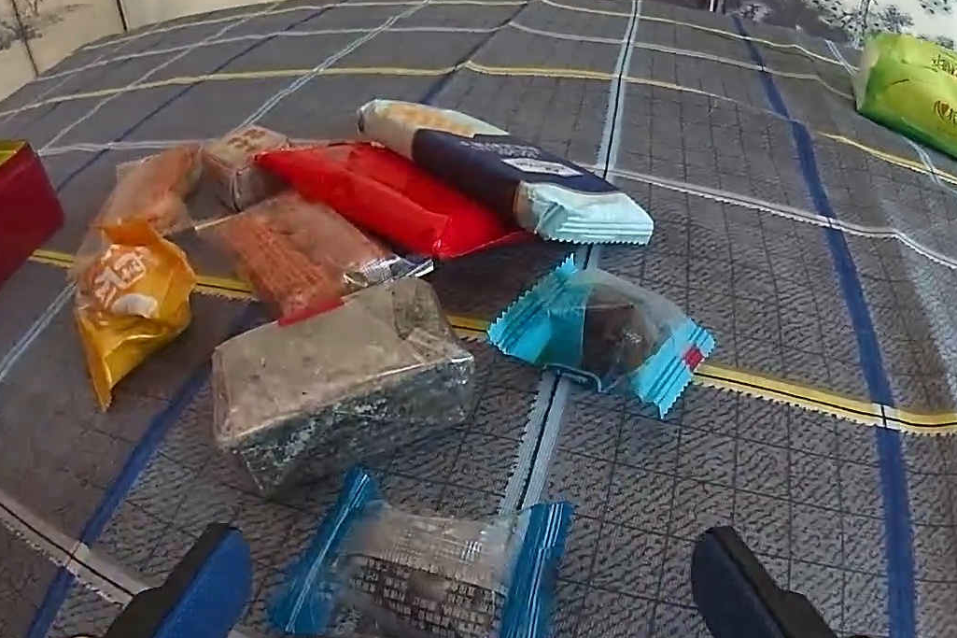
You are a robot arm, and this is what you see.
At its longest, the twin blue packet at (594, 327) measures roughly 0.052 m.
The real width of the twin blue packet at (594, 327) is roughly 0.030 m.
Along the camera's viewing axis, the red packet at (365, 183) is 0.183 m out.
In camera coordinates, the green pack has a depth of 0.259 m.
